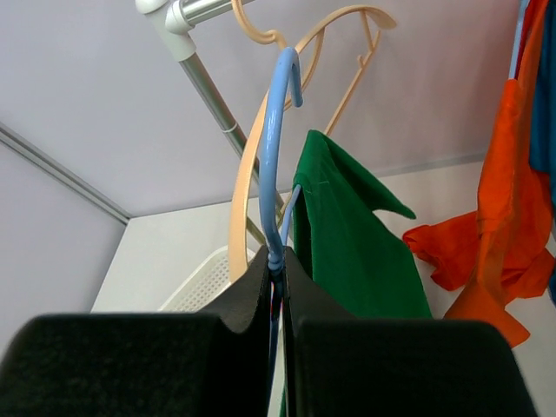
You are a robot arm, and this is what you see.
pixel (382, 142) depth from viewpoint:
690 mm
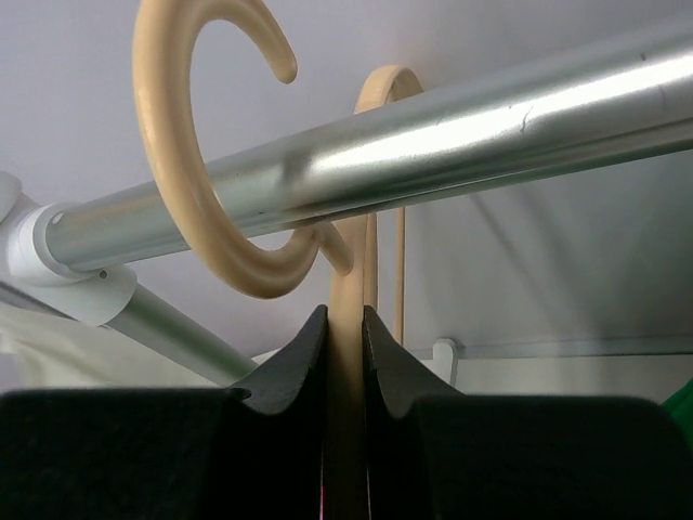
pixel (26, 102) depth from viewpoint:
365 mm
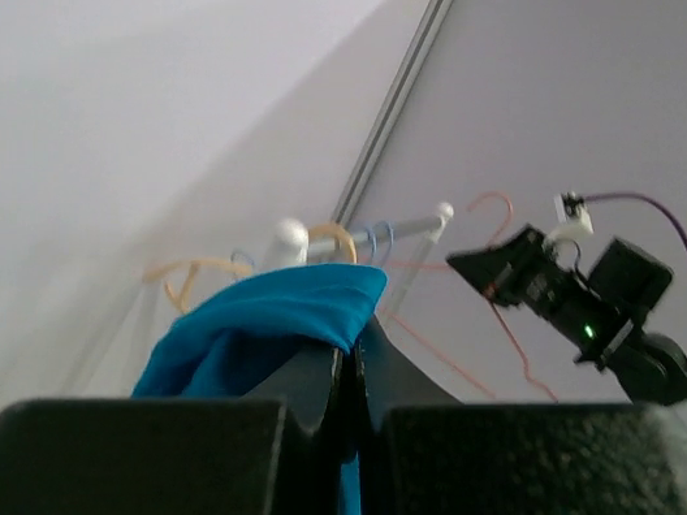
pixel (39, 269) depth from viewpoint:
500 mm
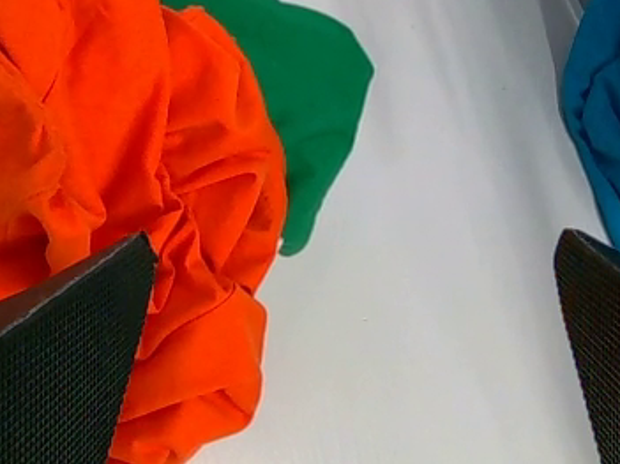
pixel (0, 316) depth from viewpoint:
103 mm
